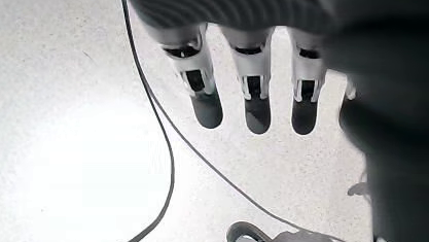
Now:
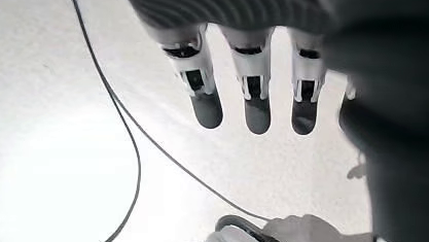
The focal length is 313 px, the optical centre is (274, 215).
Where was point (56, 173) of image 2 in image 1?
[80, 158]
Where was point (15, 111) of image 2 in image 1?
[50, 94]
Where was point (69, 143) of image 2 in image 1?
[97, 131]
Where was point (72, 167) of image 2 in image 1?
[97, 155]
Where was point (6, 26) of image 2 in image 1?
[53, 11]
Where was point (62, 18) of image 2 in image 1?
[108, 10]
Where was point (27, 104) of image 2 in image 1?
[62, 88]
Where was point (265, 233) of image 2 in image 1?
out of view
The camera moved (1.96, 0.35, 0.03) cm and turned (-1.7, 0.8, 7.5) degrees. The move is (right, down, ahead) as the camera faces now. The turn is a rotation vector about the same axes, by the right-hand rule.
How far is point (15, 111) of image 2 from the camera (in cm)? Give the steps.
Same point in image 1: (50, 94)
Lens distortion: too large to triangulate
Estimated depth ≈ 58.2 cm
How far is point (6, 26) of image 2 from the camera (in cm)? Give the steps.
Same point in image 1: (53, 11)
Lens distortion: too large to triangulate
Estimated depth ≈ 58.4 cm
